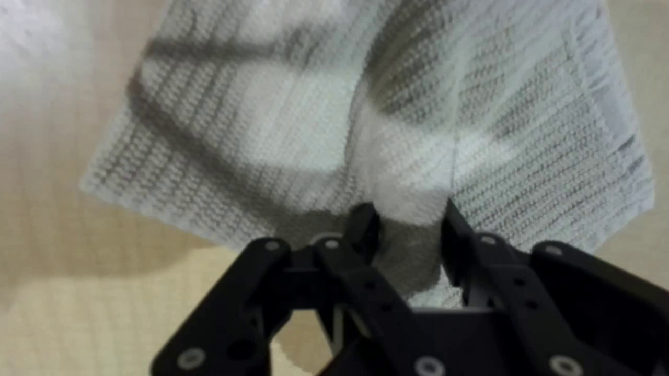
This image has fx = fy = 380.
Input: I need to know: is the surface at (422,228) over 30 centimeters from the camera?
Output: nope
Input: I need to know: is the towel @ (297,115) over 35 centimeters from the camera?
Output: nope
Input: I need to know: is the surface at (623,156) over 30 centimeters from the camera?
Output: nope
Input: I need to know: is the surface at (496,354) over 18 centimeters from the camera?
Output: nope
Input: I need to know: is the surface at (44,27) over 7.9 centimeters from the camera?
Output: yep
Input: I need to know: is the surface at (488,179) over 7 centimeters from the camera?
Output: yep
